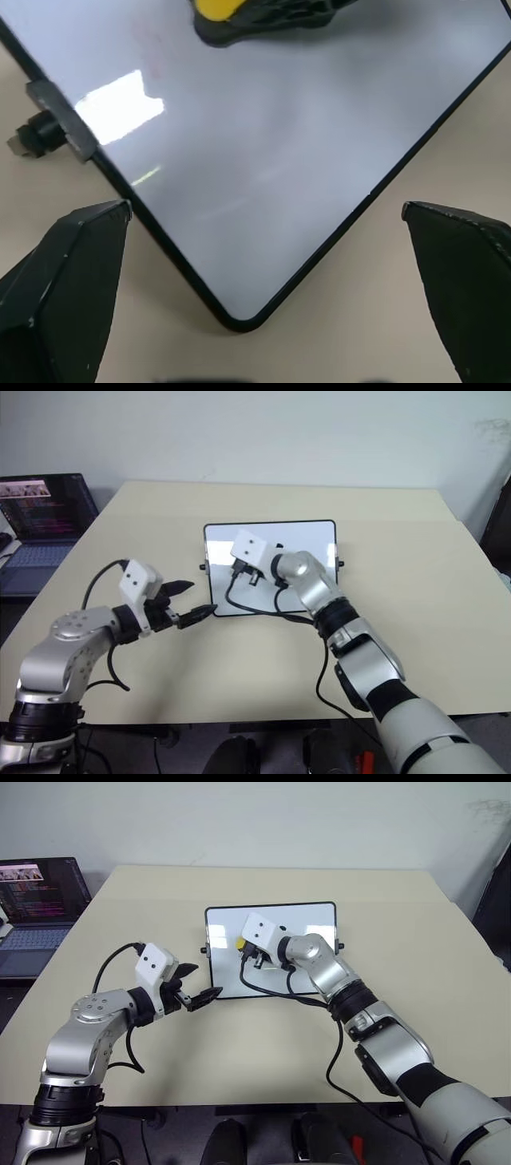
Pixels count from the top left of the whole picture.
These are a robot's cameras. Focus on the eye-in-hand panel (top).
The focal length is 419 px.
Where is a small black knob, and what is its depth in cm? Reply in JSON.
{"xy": [29, 136], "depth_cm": 12.5}
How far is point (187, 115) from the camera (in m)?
0.156
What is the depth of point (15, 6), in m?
0.135
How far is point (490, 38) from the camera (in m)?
0.237
